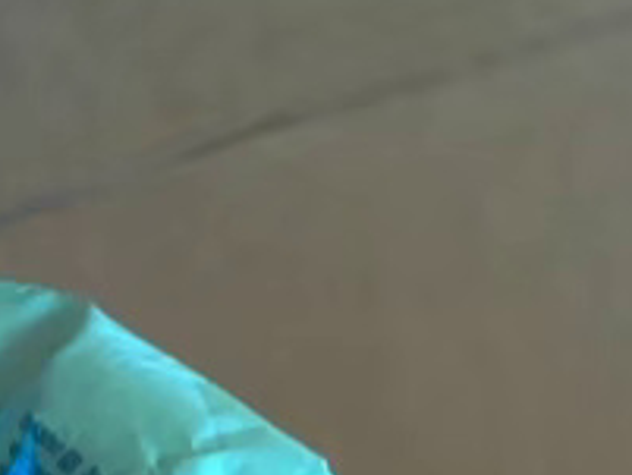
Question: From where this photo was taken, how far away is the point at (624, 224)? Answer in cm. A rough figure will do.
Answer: Around 25 cm.

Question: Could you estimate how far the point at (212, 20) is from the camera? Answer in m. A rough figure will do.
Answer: Maybe 0.22 m.

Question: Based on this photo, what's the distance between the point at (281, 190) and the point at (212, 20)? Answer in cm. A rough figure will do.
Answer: Approximately 5 cm.

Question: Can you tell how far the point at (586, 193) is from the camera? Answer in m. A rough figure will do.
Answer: 0.25 m, roughly.

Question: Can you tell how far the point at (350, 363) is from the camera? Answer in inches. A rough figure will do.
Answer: 11 in from the camera.

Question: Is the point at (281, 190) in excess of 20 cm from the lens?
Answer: yes

